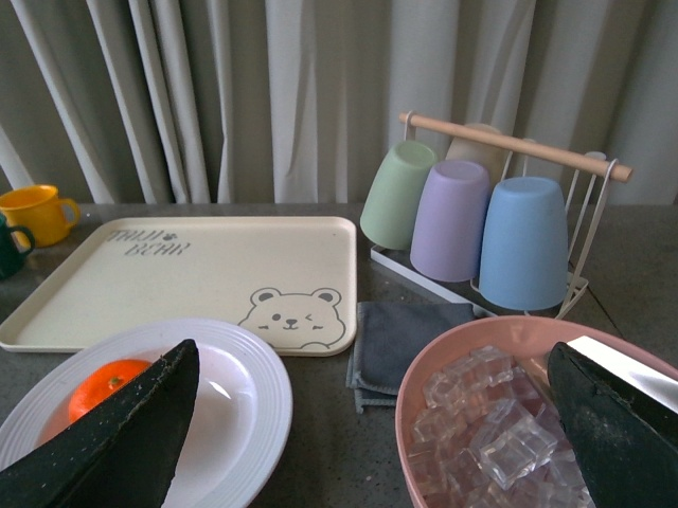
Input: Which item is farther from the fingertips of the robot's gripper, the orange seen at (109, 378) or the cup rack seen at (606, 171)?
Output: the cup rack
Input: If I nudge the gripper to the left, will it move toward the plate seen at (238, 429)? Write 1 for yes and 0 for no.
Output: 1
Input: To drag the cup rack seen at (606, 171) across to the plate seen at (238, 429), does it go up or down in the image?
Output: down
